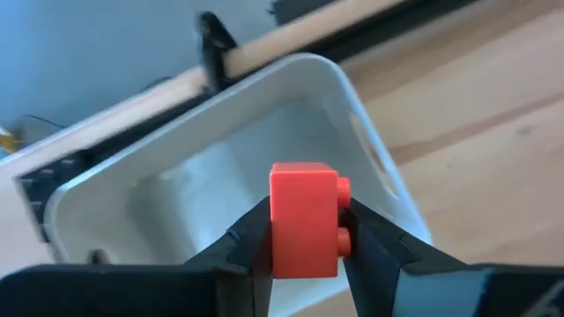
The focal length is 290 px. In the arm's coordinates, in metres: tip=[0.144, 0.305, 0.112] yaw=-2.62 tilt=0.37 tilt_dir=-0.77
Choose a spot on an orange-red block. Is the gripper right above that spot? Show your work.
Orange-red block: at (303, 219)
Going straight down, the gripper lands at: (310, 210)
Error right in the image ≈ -0.001 m
Error up in the image ≈ 0.002 m
Image right, in the arm's axes = (cos(yaw), sin(yaw)) = (cos(-2.62), sin(-2.62)) = (-0.867, -0.498)
Image up, in the arm's axes = (-sin(yaw), cos(yaw)) = (0.498, -0.867)
Move = error right * image right + error up * image up = -0.001 * (-0.867, -0.498) + 0.002 * (0.498, -0.867) = (0.002, -0.001) m
Goal = tip + move = (0.144, 0.305) + (0.002, -0.001) = (0.146, 0.304) m
Distance to move = sqrt(0.002^2 + (-0.001)^2) = 0.002 m
Lined up (within 0.02 m)? 0.002 < 0.02, so yes
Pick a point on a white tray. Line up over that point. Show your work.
White tray: at (220, 176)
Going straight down, the gripper lands at: (310, 210)
Error right in the image ≈ -0.078 m
Error up in the image ≈ 0.007 m
Image right, in the arm's axes = (cos(yaw), sin(yaw)) = (cos(-2.62), sin(-2.62)) = (-0.867, -0.498)
Image up, in the arm's axes = (-sin(yaw), cos(yaw)) = (0.498, -0.867)
Move = error right * image right + error up * image up = -0.078 * (-0.867, -0.498) + 0.007 * (0.498, -0.867) = (0.071, 0.033) m
Goal = tip + move = (0.144, 0.305) + (0.071, 0.033) = (0.215, 0.338) m
Distance to move = sqrt(0.071^2 + 0.033^2) = 0.078 m
Lined up already (within 0.02 m)? 0.078 >= 0.02, so no
